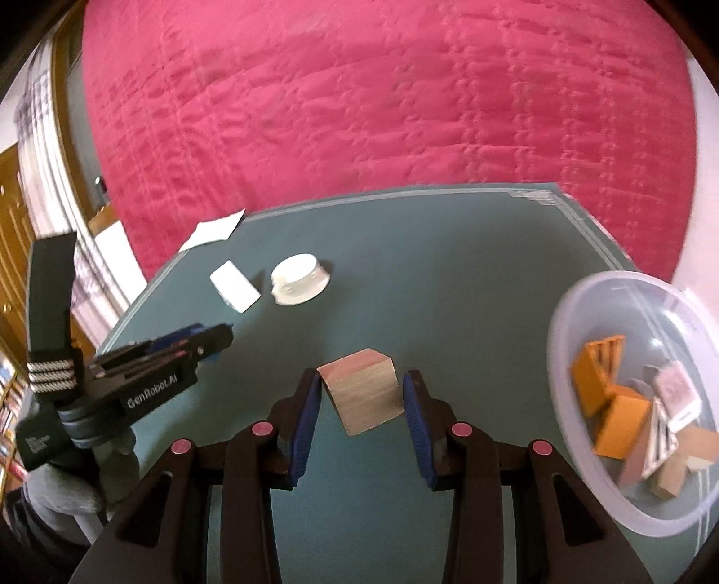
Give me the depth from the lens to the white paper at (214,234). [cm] 50.3
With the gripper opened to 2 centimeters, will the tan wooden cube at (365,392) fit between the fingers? nope
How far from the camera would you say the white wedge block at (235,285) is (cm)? 29.5
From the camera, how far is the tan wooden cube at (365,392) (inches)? 4.5
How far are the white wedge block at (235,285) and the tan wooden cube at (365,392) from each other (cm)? 23.9
